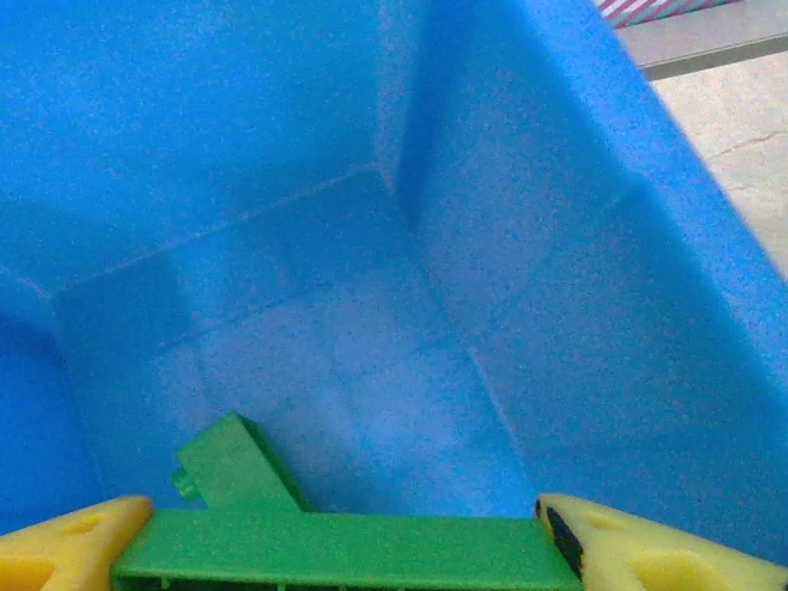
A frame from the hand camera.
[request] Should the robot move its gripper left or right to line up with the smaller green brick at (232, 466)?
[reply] left
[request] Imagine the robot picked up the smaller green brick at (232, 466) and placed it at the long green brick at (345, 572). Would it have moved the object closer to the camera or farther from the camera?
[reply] closer
